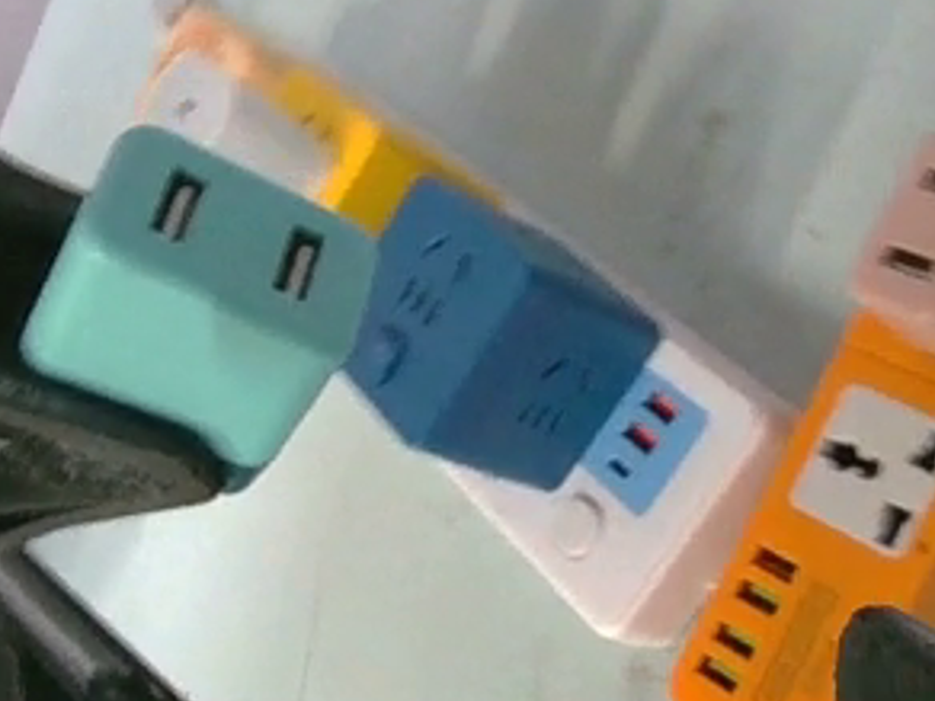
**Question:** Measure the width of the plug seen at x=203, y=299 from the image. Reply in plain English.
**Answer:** A grasp on the plug seen at x=203, y=299 requires a jaw opening of about 39 millimetres.

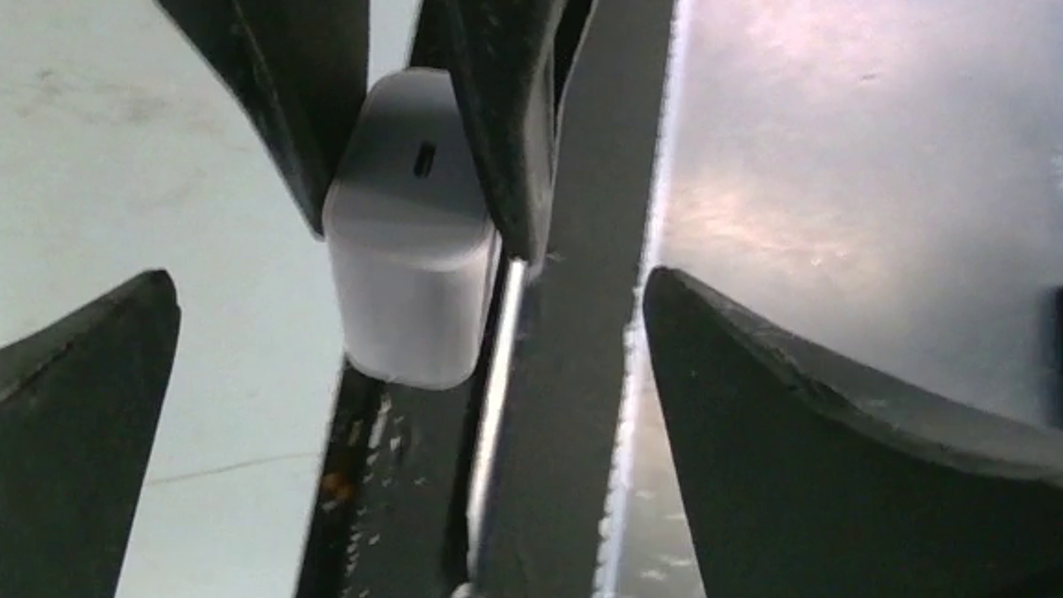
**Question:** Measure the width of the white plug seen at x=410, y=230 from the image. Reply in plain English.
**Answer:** A grasp on the white plug seen at x=410, y=230 requires a jaw opening of about 26 millimetres.

